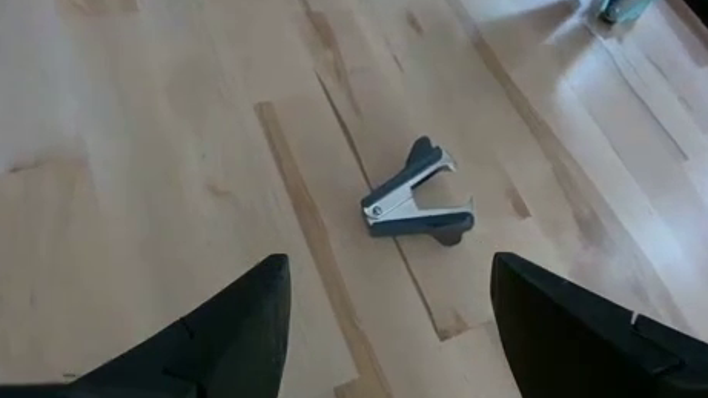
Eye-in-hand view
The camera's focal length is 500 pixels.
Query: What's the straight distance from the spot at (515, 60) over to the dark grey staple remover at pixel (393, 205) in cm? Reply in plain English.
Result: The actual distance between the spot at (515, 60) and the dark grey staple remover at pixel (393, 205) is close to 16.8 cm.
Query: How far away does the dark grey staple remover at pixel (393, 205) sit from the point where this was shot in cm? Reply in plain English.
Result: Seen from the camera, the dark grey staple remover at pixel (393, 205) lies at a depth of 25.5 cm.
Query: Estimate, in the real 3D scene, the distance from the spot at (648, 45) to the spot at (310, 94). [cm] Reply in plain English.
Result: A straight line from the spot at (648, 45) to the spot at (310, 94) would be 28.9 cm long.
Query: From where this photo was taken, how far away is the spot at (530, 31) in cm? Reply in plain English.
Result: The camera is separated from the spot at (530, 31) by 37.0 cm.
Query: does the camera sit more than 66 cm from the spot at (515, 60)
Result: No
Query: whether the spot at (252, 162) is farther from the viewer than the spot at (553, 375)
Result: Yes
